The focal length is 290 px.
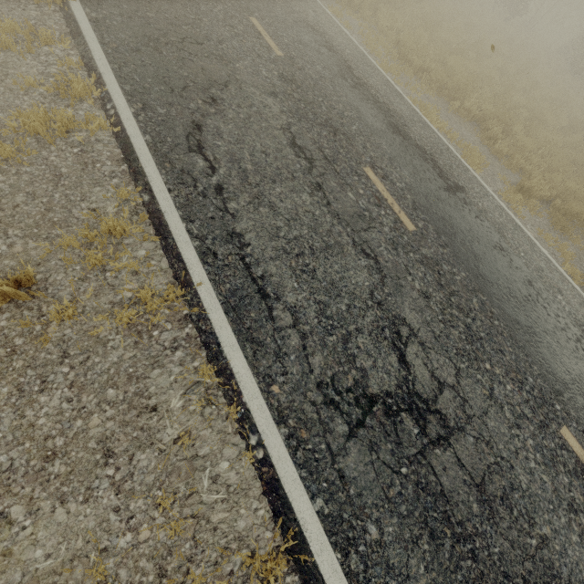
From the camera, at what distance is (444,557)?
2.79 metres

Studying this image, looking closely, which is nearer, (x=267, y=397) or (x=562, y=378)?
(x=267, y=397)

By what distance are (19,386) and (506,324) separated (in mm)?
6165

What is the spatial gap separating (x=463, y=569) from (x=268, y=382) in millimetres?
2549

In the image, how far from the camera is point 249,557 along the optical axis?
247 cm

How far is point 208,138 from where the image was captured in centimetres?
450

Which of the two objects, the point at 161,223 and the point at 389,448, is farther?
the point at 161,223

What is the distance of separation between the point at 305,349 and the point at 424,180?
4721 mm

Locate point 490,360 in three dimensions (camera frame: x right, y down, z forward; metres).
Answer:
(2.82, 0.98, 4.14)

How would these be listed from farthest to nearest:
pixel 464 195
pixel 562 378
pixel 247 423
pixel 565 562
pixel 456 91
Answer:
1. pixel 456 91
2. pixel 464 195
3. pixel 562 378
4. pixel 565 562
5. pixel 247 423

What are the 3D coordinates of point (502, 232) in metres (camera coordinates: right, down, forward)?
(4.43, -1.26, 6.14)

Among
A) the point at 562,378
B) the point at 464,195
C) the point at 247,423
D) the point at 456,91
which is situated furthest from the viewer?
the point at 456,91

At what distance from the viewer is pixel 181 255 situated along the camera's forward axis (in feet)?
11.4

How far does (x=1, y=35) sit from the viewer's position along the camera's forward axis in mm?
4129

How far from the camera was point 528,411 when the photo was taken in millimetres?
3936

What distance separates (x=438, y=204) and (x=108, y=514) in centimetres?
650

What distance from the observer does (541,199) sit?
26.7 ft

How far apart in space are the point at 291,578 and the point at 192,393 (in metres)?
1.78

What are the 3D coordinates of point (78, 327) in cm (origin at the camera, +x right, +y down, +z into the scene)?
(-211, 35, 288)

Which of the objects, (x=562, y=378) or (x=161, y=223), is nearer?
(x=161, y=223)

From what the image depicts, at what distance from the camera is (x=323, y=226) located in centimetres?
435

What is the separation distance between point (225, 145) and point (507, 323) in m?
5.27

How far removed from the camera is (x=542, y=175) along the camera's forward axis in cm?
864
